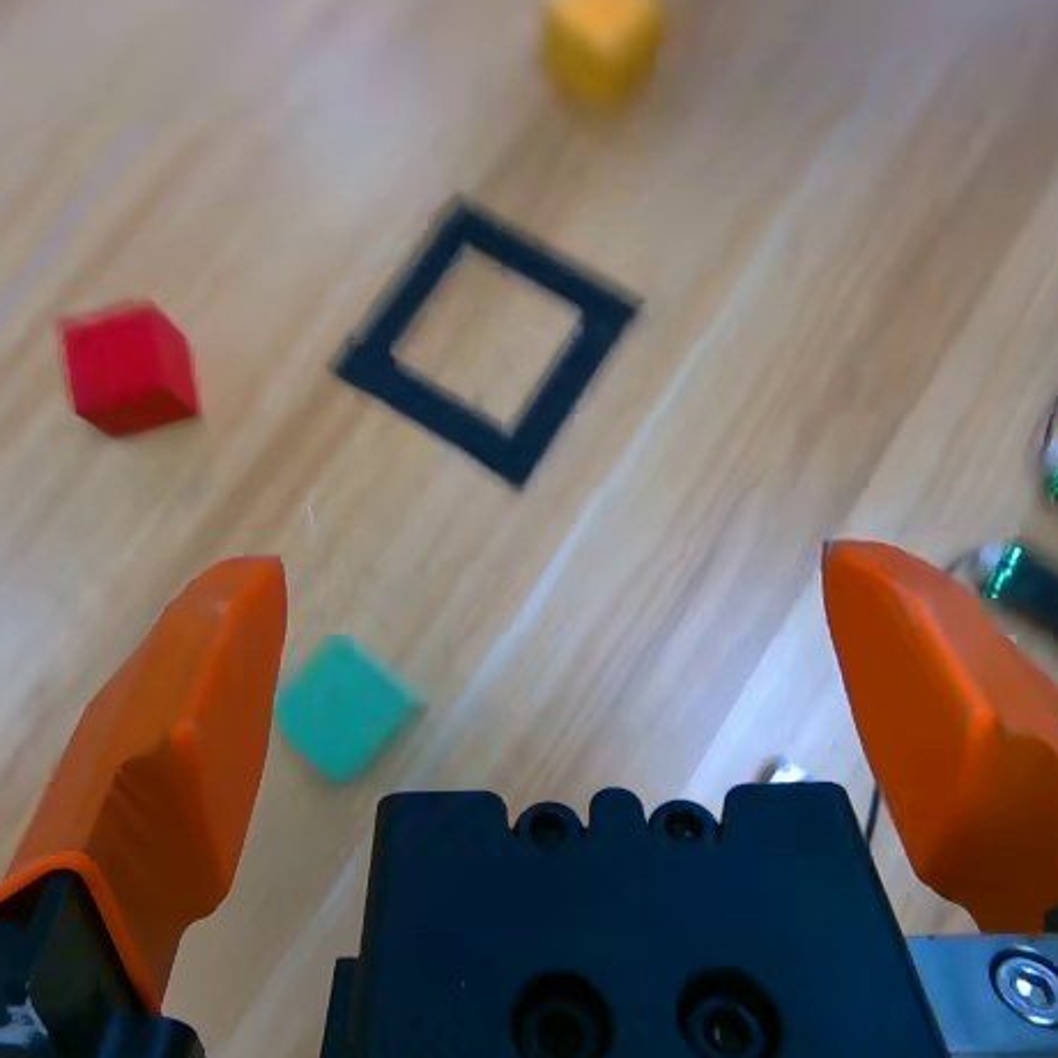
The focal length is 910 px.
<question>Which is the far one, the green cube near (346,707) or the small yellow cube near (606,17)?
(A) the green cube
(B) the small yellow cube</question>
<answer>B</answer>
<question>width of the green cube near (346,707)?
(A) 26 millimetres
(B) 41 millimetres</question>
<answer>B</answer>
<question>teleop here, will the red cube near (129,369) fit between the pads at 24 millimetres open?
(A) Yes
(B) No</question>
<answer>B</answer>
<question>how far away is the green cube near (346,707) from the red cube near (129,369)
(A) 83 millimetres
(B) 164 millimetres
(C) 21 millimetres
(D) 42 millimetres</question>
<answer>B</answer>
